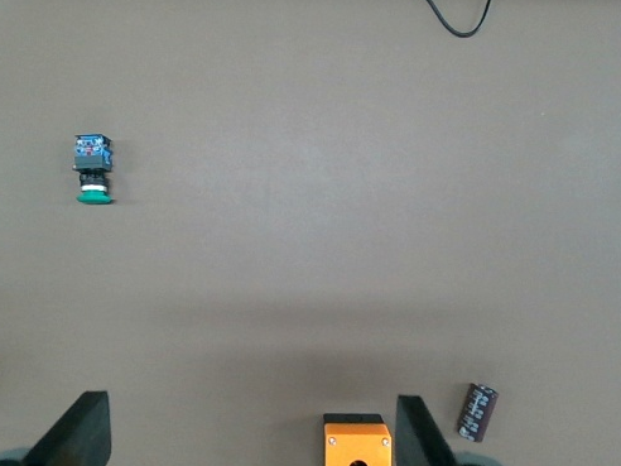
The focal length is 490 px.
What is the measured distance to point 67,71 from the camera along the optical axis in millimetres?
583

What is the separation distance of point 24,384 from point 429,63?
0.64 m

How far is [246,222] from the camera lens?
59.3 cm

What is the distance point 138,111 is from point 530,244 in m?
0.51

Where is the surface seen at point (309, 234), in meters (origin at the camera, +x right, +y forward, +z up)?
(-0.001, 0.596, -0.001)

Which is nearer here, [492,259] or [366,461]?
[366,461]

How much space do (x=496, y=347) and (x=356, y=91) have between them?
35.6 centimetres

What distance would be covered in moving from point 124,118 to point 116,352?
28.9 cm

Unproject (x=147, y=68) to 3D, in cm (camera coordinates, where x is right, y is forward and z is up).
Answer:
(-20.0, 58.6, 20.1)

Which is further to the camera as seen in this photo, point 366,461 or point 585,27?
point 585,27

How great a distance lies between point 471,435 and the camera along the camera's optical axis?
1.926 ft

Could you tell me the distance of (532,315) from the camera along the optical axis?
60.6 cm

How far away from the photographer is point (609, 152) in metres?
0.60

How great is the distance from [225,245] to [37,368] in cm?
28.0

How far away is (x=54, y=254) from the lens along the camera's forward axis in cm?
58.7

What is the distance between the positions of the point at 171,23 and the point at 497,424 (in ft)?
2.08

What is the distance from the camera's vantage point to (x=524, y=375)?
608 millimetres

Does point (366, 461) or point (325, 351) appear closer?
point (366, 461)

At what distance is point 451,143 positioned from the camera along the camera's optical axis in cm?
59.9

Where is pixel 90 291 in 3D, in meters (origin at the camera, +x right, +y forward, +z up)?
(-0.271, 0.589, -0.071)

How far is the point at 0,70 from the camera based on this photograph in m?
0.58
